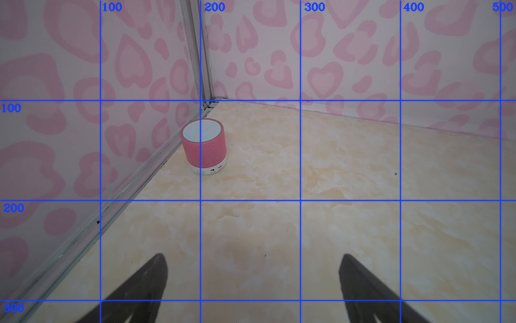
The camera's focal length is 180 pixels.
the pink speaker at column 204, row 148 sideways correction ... Left 6.0 centimeters
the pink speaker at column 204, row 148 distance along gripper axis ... 16.4 centimeters
